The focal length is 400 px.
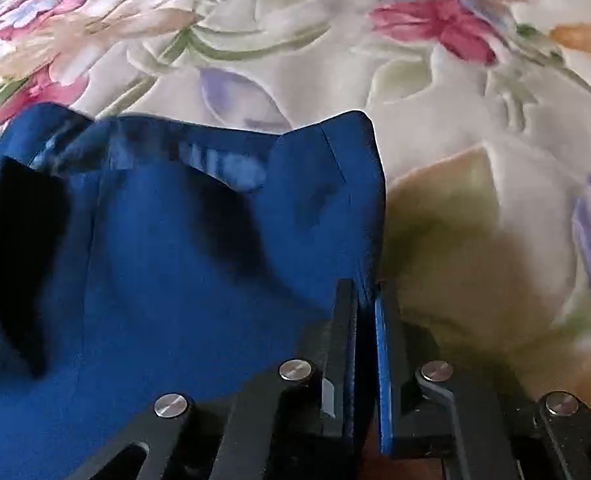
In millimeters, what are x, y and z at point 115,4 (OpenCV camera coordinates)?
(-221, -258, 382)

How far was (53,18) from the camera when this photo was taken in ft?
1.222

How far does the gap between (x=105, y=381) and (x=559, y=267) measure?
0.231 m

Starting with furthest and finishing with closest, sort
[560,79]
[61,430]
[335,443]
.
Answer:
[560,79]
[61,430]
[335,443]

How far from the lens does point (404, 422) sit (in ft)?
0.229

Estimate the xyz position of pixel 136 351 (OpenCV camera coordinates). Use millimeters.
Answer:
(-67, 48, 158)

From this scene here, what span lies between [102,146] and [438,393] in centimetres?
22.0

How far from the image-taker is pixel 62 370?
0.518 feet

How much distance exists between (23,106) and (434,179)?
1.064ft

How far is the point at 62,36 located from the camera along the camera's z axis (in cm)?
34.4

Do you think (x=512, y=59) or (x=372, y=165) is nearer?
(x=372, y=165)

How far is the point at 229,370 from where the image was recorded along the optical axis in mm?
149

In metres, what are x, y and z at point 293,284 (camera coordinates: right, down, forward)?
(-0.001, 0.018, 0.164)

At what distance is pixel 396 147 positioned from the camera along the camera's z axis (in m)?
0.242

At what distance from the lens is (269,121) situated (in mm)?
257

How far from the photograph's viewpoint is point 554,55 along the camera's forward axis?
1.040 ft

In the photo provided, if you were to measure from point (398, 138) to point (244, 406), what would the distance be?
21.2 centimetres

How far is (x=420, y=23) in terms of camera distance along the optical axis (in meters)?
0.339

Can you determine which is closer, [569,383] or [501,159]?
[569,383]

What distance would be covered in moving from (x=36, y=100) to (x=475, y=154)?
344mm

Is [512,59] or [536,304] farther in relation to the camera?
[512,59]

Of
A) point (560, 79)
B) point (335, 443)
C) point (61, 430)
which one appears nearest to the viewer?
point (335, 443)

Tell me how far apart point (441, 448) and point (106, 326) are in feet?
0.484
